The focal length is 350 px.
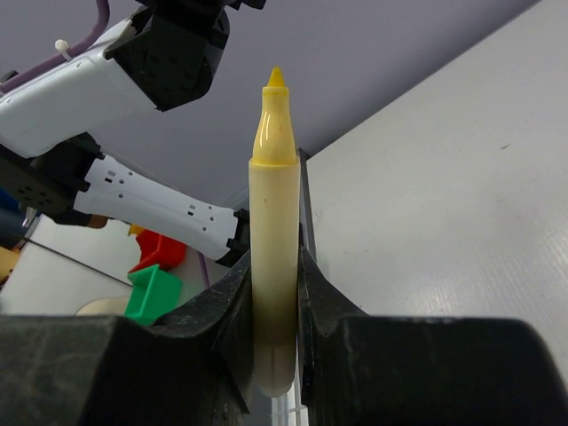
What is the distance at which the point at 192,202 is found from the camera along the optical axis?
470 mm

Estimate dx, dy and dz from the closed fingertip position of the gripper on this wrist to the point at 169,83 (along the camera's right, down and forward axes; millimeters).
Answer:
(-85, -114, 111)

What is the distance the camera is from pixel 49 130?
1.045ft

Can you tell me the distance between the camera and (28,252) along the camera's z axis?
83.29 inches

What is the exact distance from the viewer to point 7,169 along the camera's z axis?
34.8 cm

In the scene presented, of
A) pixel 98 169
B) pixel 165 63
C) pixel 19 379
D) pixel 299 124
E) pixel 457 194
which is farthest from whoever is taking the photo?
pixel 299 124

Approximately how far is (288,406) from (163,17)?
46.8 centimetres

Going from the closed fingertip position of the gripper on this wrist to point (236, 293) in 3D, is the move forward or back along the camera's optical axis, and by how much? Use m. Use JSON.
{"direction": "back", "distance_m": 0.055}

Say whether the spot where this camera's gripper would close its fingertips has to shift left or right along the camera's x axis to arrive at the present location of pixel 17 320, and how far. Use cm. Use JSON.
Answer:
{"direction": "left", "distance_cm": 2.2}

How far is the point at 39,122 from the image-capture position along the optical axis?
0.31 meters

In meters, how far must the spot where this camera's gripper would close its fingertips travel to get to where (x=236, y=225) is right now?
0.35

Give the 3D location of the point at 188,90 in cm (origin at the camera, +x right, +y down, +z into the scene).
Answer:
(-7.8, -9.2, 26.4)

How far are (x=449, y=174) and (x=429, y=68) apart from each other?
26.6cm

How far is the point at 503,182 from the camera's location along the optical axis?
1.373 feet

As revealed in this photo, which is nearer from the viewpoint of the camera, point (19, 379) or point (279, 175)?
point (19, 379)

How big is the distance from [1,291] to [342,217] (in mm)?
2197

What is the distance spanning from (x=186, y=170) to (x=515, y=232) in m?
0.65

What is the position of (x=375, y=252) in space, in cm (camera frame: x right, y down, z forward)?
(12.1, 5.9, 49.7)

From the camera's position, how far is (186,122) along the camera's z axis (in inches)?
27.51

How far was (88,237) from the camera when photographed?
2404 mm

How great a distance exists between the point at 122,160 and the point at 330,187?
0.47 m

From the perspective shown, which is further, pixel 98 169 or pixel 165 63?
pixel 98 169

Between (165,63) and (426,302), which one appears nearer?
(165,63)

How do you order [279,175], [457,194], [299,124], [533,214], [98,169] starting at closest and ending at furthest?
1. [279,175]
2. [533,214]
3. [98,169]
4. [457,194]
5. [299,124]

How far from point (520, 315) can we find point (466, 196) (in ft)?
0.52

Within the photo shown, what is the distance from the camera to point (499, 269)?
375mm

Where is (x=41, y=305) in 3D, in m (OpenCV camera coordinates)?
(-1.453, 0.550, 2.007)
